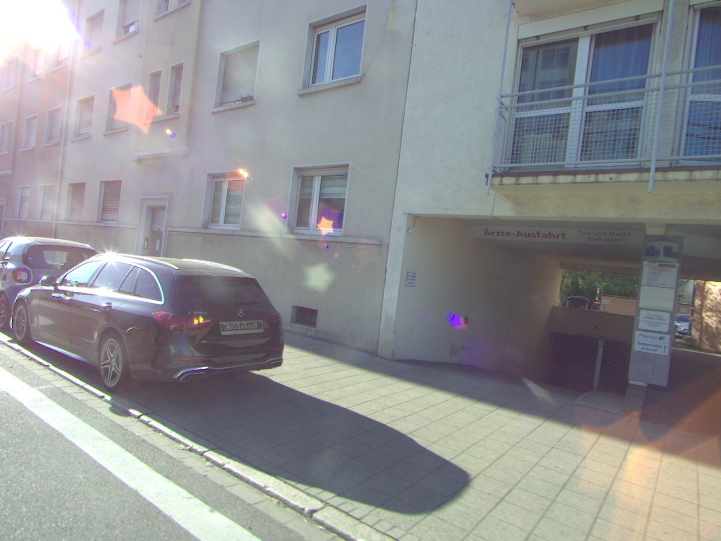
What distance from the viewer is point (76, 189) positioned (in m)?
17.6

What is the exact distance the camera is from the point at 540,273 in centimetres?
1492

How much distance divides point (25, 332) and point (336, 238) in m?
5.24

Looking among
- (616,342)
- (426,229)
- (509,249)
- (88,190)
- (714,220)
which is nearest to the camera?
(714,220)

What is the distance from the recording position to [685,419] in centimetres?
587

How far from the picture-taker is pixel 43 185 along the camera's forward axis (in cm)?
1929

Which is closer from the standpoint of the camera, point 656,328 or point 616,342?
point 656,328

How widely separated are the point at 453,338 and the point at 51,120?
19.8m

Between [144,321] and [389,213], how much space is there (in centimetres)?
488

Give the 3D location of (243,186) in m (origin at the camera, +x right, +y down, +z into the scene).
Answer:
(-2.87, -1.99, 11.10)

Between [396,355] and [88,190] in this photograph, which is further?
[88,190]

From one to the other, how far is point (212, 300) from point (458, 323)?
21.6 feet

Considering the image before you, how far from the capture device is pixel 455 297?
9.90 m

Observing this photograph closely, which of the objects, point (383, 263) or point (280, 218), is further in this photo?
point (280, 218)

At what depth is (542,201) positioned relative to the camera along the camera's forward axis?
21.9ft

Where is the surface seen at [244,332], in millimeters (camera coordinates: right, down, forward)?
(-1300, 675, 5015)

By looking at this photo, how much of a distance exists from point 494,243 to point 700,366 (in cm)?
566

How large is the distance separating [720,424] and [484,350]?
5.92 m

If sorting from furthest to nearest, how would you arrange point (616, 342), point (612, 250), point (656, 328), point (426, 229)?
point (616, 342) → point (612, 250) → point (426, 229) → point (656, 328)

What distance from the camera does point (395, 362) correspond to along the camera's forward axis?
7.87 metres

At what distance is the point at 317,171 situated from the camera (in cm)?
973

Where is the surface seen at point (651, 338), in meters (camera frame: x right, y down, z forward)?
(4.67, 1.04, 7.00)

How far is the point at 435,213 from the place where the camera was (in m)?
7.74
